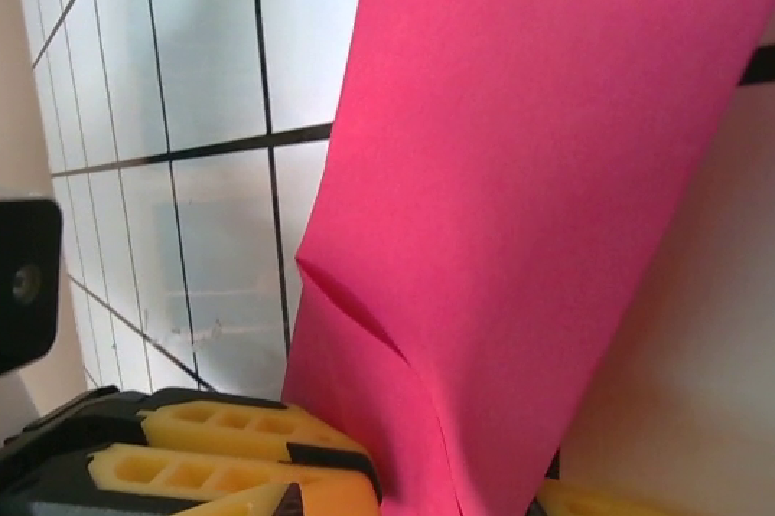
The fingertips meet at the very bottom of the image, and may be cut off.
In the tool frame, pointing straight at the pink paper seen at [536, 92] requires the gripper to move up.
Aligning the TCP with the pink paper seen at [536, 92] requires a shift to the right.
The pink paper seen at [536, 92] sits 8.2 centimeters from the camera.
